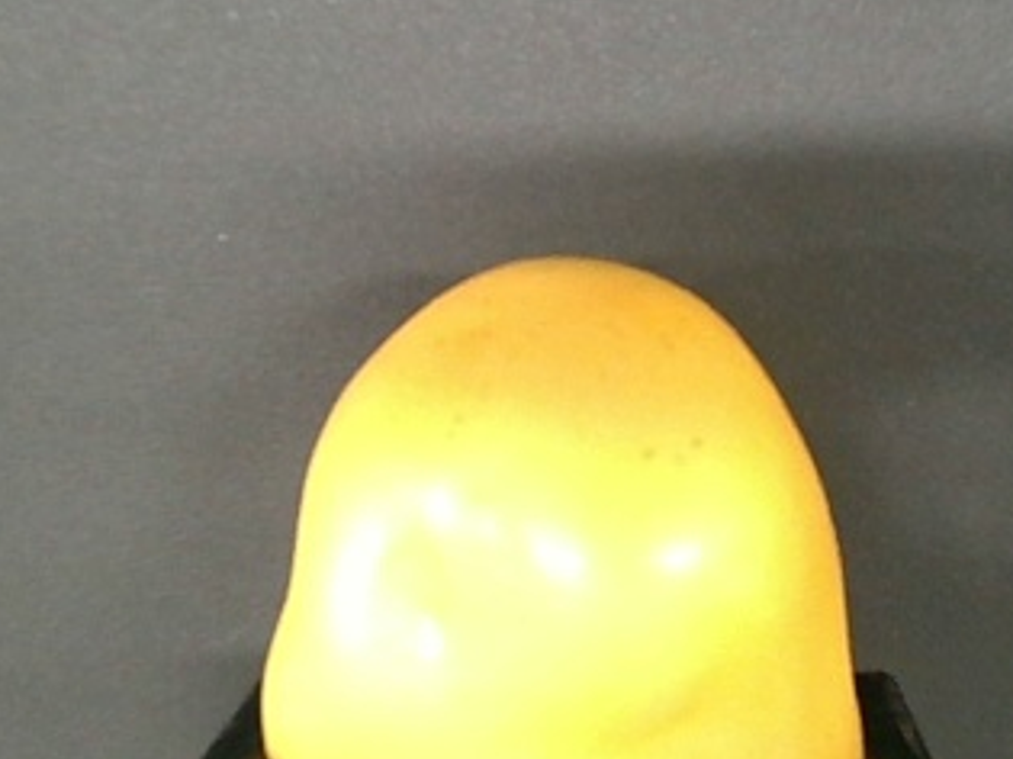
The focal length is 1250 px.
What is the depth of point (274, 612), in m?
0.17
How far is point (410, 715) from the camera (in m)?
0.12
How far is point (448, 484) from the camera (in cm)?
11.7
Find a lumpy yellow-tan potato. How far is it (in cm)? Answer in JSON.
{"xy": [567, 750], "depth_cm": 11.6}
